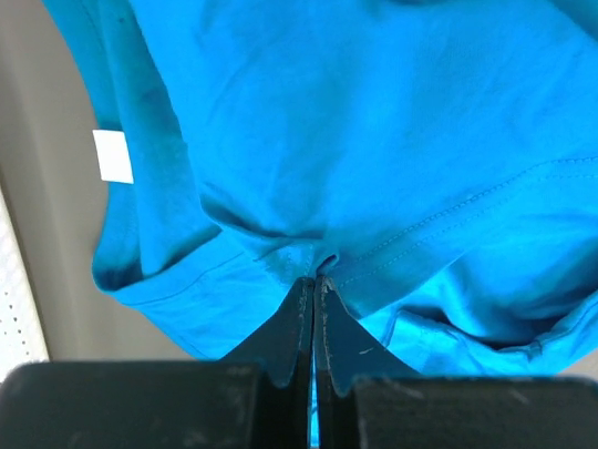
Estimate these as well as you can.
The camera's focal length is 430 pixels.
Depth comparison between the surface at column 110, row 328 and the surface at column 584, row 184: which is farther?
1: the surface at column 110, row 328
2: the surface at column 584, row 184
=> 1
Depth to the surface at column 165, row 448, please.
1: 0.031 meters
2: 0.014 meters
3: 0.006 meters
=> 1
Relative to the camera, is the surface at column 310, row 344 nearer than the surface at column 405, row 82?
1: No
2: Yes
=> 2
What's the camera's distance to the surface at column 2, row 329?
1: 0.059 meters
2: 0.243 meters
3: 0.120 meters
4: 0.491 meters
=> 2
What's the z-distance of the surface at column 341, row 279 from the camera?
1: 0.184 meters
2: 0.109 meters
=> 1
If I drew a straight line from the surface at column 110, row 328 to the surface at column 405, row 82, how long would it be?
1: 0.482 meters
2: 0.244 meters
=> 2
